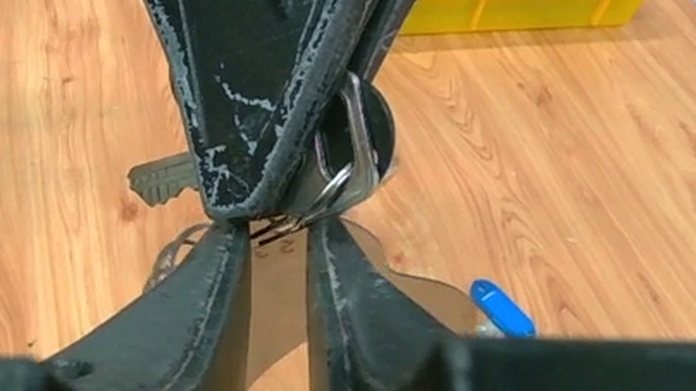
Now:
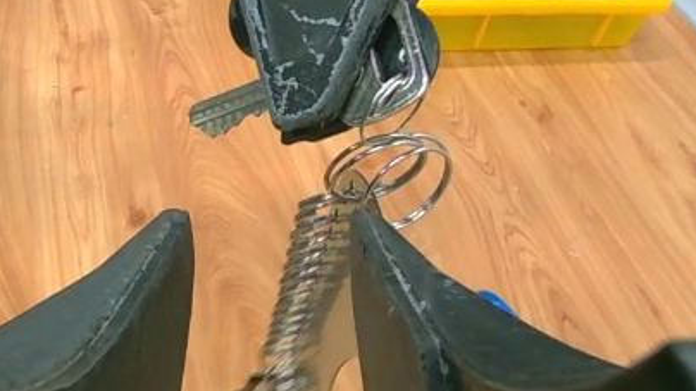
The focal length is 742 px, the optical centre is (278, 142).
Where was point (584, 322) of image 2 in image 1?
[583, 311]
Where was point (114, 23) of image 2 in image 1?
[104, 10]
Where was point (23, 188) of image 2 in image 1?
[13, 183]
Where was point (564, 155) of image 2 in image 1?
[563, 139]
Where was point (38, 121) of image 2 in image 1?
[28, 113]
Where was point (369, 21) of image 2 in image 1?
moved
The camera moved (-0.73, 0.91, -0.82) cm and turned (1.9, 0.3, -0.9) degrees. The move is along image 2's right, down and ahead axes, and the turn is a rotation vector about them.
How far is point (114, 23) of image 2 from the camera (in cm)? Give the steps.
In image 1: (104, 10)
Lens distortion: small
Corrected for the turn = (104, 10) rotated by (-1.9, -0.3, 0.9) degrees = (103, 32)
Shift in x = 103 - 114 = -11 px
Pixels from centre = 103 - 278 = -175 px
Depth = (focal length * move right - pixels from centre * move ahead) / shift = (742 * (-0.73) - (-175) * (-0.82)) / (-11) = (-541.66 - 143.5) / (-11) = -685.16 / (-11) = 62.3 cm
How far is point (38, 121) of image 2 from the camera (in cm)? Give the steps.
In image 1: (28, 113)
Lens distortion: small
Corrected for the turn = (28, 113) rotated by (-1.9, -0.3, 0.9) degrees = (24, 134)
Shift in x = 24 - 38 = -14 px
Pixels from centre = 24 - 278 = -254 px
Depth = (focal length * move right - pixels from centre * move ahead) / shift = (742 * (-0.73) - (-254) * (-0.82)) / (-14) = (-541.66 - 208.28) / (-14) = -749.94 / (-14) = 53.6 cm
